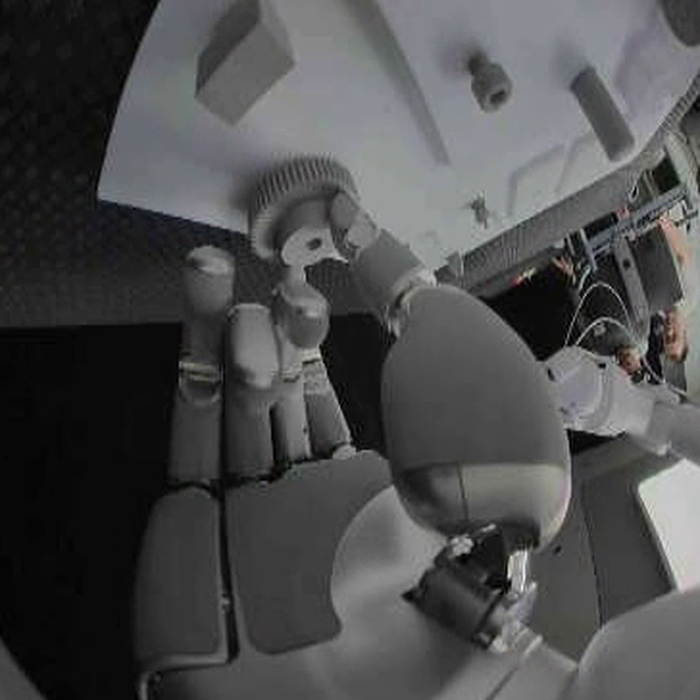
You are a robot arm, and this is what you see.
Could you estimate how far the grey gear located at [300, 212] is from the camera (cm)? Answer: 10.9
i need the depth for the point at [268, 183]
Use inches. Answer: 4.0
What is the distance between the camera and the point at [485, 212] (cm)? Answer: 19.2
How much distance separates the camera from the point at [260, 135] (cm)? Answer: 8.2
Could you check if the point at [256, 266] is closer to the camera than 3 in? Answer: no
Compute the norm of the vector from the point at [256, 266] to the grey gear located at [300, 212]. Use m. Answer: 0.088
